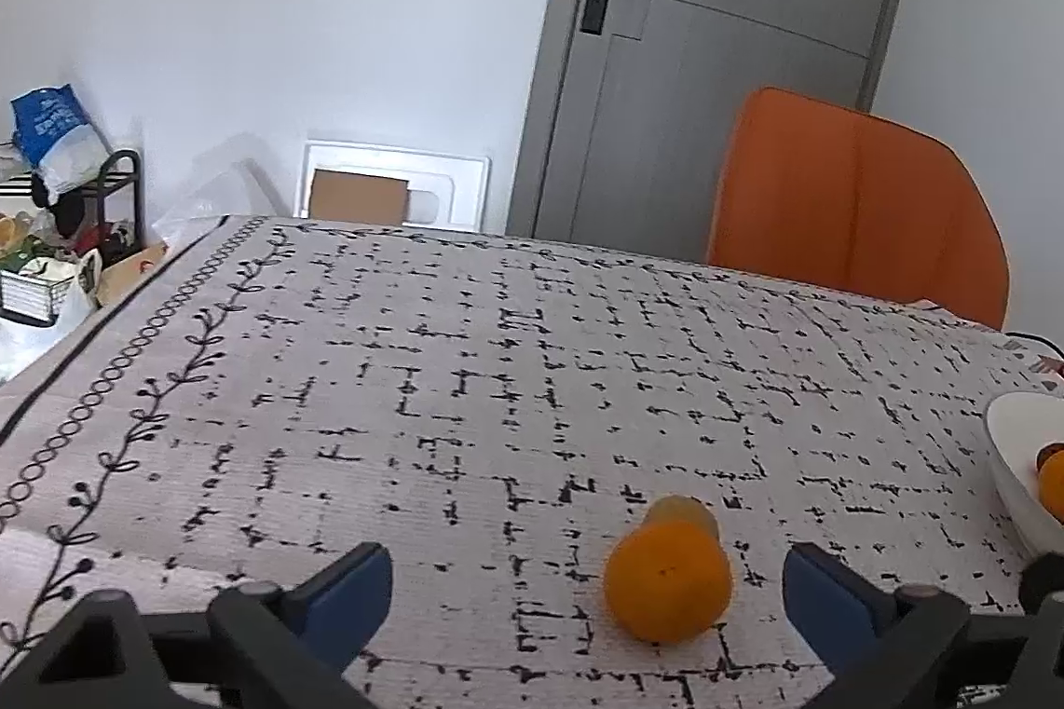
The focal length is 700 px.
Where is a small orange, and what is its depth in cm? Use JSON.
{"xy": [668, 579], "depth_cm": 19.7}
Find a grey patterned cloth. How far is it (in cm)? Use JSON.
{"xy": [486, 406], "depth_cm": 29.8}
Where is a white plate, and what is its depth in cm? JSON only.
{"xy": [1025, 423], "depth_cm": 35.0}
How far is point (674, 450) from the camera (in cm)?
29.6
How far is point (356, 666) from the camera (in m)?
0.18
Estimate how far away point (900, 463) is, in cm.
33.2
